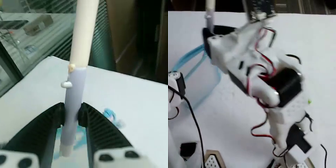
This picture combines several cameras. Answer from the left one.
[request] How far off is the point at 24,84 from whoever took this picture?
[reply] 0.696 m
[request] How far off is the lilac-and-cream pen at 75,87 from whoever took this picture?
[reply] 0.128 m
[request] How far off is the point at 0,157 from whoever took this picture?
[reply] 0.075 m
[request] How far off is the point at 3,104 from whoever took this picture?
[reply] 0.628 m
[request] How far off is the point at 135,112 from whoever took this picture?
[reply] 0.467 m
